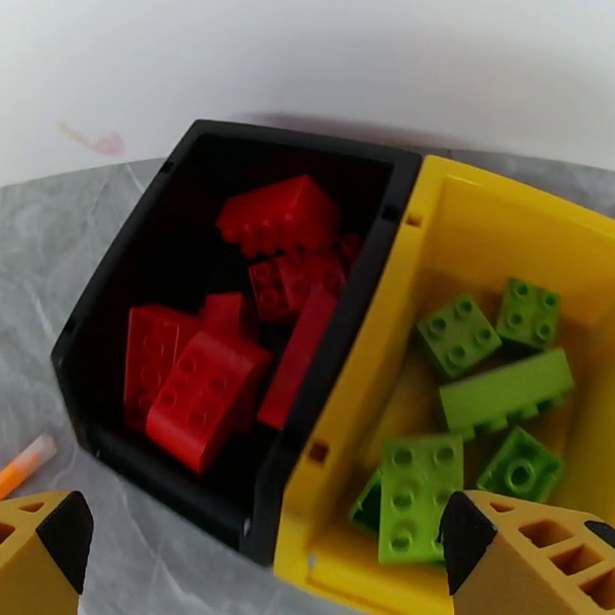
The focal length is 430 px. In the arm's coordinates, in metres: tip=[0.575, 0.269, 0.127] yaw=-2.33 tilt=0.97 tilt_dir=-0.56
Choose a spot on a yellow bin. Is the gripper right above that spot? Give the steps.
Yellow bin: at (494, 232)
Going straight down, the gripper lands at: (306, 516)
Error right in the picture ≈ 0.087 m
Error up in the picture ≈ 0.106 m
Picture right, in the arm's axes = (cos(yaw), sin(yaw)) = (cos(-2.33), sin(-2.33)) = (-0.688, -0.725)
Picture up, in the arm's axes = (-sin(yaw), cos(yaw)) = (0.725, -0.688)
Move = error right · picture right + error up · picture up = 0.087 · (-0.688, -0.725) + 0.106 · (0.725, -0.688) = (0.017, -0.136) m
Target = tip + move = (0.575, 0.269) + (0.017, -0.136) = (0.592, 0.133) m
Distance to move = √(0.017² + (-0.136)²) = 0.137 m
Lined up (within 0.02 m)? 0.137 ≥ 0.02, so no
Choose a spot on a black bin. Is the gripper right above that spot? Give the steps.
Black bin: at (301, 140)
Going straight down, the gripper lands at: (306, 516)
Error right in the picture ≈ 0.008 m
Error up in the picture ≈ 0.153 m
Picture right, in the arm's axes = (cos(yaw), sin(yaw)) = (cos(-2.33), sin(-2.33)) = (-0.688, -0.725)
Picture up, in the arm's axes = (-sin(yaw), cos(yaw)) = (0.725, -0.688)
Move = error right · picture right + error up · picture up = 0.008 · (-0.688, -0.725) + 0.153 · (0.725, -0.688) = (0.105, -0.111) m
Target = tip + move = (0.575, 0.269) + (0.105, -0.111) = (0.680, 0.158) m
Distance to move = √(0.105² + (-0.111)²) = 0.153 m
Lined up (within 0.02 m)? 0.153 ≥ 0.02, so no
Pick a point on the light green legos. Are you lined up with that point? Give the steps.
Light green legos: at (475, 396)
Going straight down, the gripper lands at: (306, 516)
Error right in the picture ≈ 0.066 m
Error up in the picture ≈ 0.041 m
Picture right, in the arm's axes = (cos(yaw), sin(yaw)) = (cos(-2.33), sin(-2.33)) = (-0.688, -0.725)
Picture up, in the arm's axes = (-sin(yaw), cos(yaw)) = (0.725, -0.688)
Move = error right · picture right + error up · picture up = 0.066 · (-0.688, -0.725) + 0.041 · (0.725, -0.688) = (-0.016, -0.076) m
Target = tip + move = (0.575, 0.269) + (-0.016, -0.076) = (0.559, 0.193) m
Distance to move = √((-0.016)² + (-0.076)²) = 0.078 m
Lined up (within 0.02 m)? 0.078 ≥ 0.02, so no
